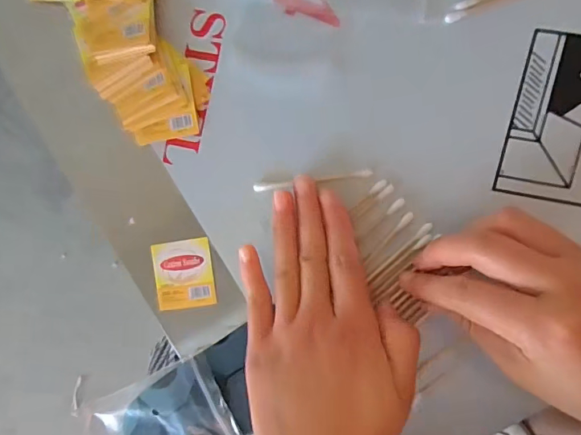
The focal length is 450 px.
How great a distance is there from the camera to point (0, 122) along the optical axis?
863 mm

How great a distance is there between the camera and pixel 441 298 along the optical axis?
0.228 meters

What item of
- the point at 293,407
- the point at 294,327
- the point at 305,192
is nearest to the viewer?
the point at 293,407

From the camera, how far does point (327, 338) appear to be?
0.234 metres

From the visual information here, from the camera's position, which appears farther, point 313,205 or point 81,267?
point 81,267

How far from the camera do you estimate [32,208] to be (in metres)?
0.857

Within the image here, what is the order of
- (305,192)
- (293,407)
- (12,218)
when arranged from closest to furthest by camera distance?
(293,407) → (305,192) → (12,218)

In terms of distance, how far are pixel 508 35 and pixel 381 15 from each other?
73mm

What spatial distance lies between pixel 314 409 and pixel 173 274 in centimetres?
12.9

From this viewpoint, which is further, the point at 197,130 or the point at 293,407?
the point at 197,130

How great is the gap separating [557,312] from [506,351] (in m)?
0.040

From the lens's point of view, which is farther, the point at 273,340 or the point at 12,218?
the point at 12,218

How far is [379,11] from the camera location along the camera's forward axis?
0.278 metres

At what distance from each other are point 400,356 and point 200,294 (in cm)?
13.0

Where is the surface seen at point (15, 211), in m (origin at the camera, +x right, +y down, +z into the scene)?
(-0.511, -0.006, 0.845)

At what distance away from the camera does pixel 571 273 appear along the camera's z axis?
19.4 centimetres

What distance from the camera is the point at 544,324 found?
0.189 meters

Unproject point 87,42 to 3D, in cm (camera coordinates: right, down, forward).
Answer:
(-12.5, -10.6, 29.3)

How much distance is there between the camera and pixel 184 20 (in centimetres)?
29.6

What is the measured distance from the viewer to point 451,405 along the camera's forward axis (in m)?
0.258

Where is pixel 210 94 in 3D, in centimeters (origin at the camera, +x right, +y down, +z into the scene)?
(-5.0, -7.5, 29.3)

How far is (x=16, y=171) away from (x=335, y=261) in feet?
2.679

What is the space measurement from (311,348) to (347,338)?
0.065 feet
